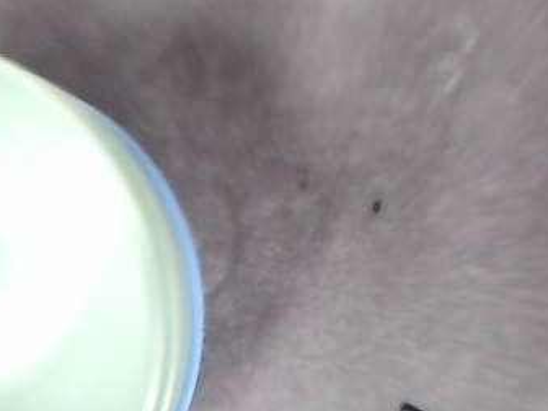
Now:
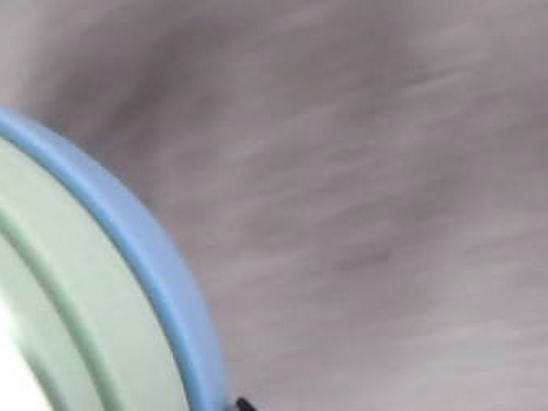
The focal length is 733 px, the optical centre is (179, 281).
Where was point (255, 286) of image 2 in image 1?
[287, 217]
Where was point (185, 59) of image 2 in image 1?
[248, 7]
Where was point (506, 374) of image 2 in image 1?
[501, 311]
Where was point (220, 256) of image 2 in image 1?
[259, 188]
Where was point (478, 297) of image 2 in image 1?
[485, 243]
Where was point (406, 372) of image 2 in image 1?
[415, 304]
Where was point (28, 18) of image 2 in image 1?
out of view
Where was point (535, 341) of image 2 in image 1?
[529, 284]
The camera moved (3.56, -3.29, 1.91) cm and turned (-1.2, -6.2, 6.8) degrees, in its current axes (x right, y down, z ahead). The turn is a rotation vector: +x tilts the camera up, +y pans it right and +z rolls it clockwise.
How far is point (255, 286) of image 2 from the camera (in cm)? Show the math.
In image 1: (287, 217)
Lens distortion: small
Corrected for the turn = (287, 217) rotated by (1.2, 6.2, -6.8) degrees = (360, 183)
Parallax in x = 360 - 255 = 105 px
Pixels from centre = 360 - 179 = 181 px
Depth = (focal length * move right - pixels from centre * move ahead) / parallax = (733 * 3.56 - 181 * 1.91) / 105 = (2609.48 - 345.71) / 105 = 2263.77 / 105 = 21.6 cm
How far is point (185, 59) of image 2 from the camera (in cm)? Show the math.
In image 1: (248, 7)
Lens distortion: small
Corrected for the turn = (248, 7) rotated by (1.2, 6.2, -6.8) degrees = (295, -26)
Parallax in x = 295 - 185 = 110 px
Pixels from centre = 295 - 179 = 116 px
Depth = (focal length * move right - pixels from centre * move ahead) / parallax = (733 * 3.56 - 116 * 1.91) / 110 = (2609.48 - 221.56) / 110 = 2387.92 / 110 = 21.7 cm
